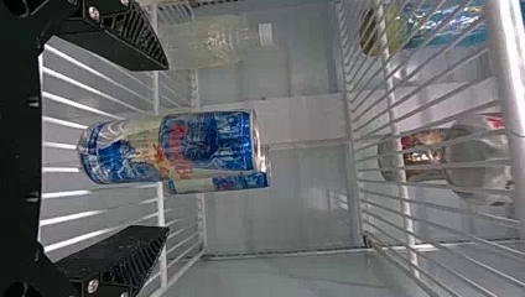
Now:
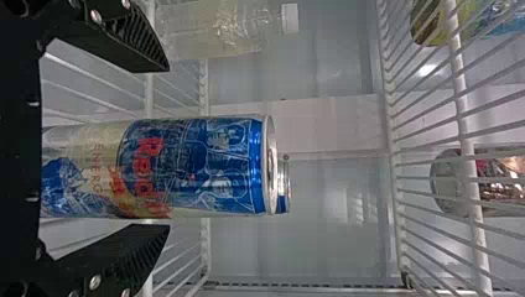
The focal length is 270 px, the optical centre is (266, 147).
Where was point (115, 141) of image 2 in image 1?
[156, 128]
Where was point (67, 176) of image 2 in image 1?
[125, 151]
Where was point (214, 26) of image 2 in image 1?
[206, 43]
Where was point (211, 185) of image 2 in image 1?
[219, 153]
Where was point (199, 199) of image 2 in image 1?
[212, 162]
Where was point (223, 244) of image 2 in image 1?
[216, 224]
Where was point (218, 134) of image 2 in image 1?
[222, 121]
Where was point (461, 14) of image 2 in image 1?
[388, 33]
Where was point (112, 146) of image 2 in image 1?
[154, 131]
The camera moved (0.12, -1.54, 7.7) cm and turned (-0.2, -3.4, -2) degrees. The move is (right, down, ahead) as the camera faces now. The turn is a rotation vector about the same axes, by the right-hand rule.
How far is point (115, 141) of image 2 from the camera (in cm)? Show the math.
In image 1: (156, 128)
Lens distortion: small
Corrected for the turn = (156, 128) rotated by (0.2, 3.4, 2) degrees = (175, 124)
Parallax in x = 175 − 115 = 60 px
Pixels from centre = 175 − 266 = -91 px
Depth = (focal length × move right − pixels from centre × move ahead) ÷ parallax = (270 × 0.12 − (-91) × 7.7) ÷ 60 = (32.4 − (-700.7)) ÷ 60 = 733.1 ÷ 60 = 12.2 cm
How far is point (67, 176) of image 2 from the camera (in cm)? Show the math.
In image 1: (125, 151)
Lens distortion: small
Corrected for the turn = (125, 151) rotated by (0.2, 3.4, 2) degrees = (145, 145)
Parallax in x = 145 − 67 = 78 px
Pixels from centre = 145 − 266 = -121 px
Depth = (focal length × move right − pixels from centre × move ahead) ÷ parallax = (270 × 0.12 − (-121) × 7.7) ÷ 78 = (32.4 − (-931.7)) ÷ 78 = 964.1 ÷ 78 = 12.4 cm
